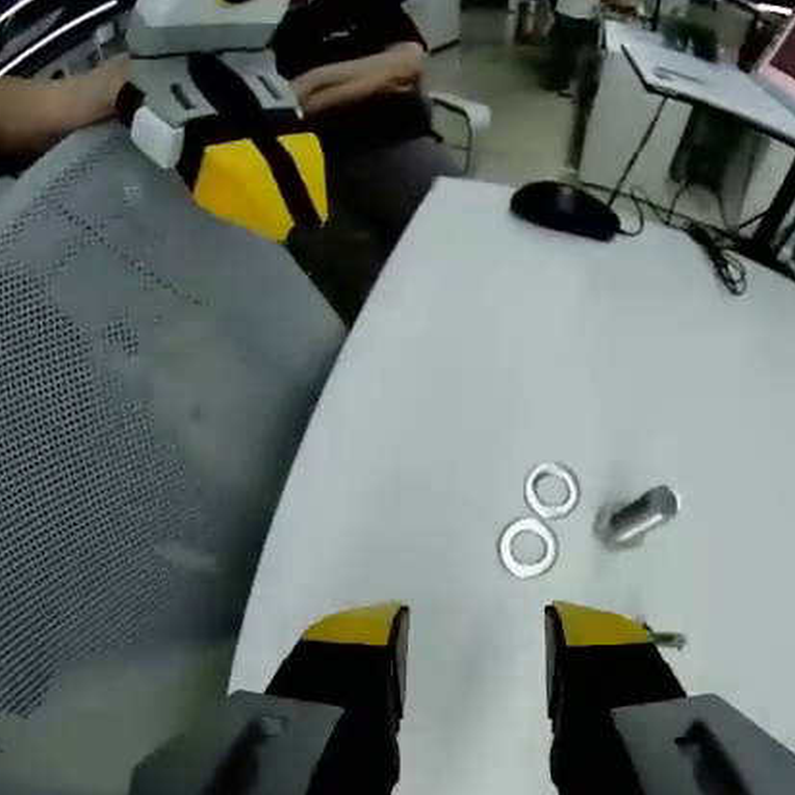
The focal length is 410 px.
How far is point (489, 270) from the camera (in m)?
0.337
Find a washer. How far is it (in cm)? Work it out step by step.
Location: (528, 524)
Endpoints: (501, 560), (551, 535)
Apparent size = sqrt((551 - 501)^2 + (560 - 535)^2) = 56 px
Physical size: about 3.4 cm
Distance from the camera = focal length * physical size / apparent size = 410 * 3.4 / 56 = 24.9 cm
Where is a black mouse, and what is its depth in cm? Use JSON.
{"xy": [557, 206], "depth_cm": 35.3}
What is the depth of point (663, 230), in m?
0.383
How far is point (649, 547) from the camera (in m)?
0.236
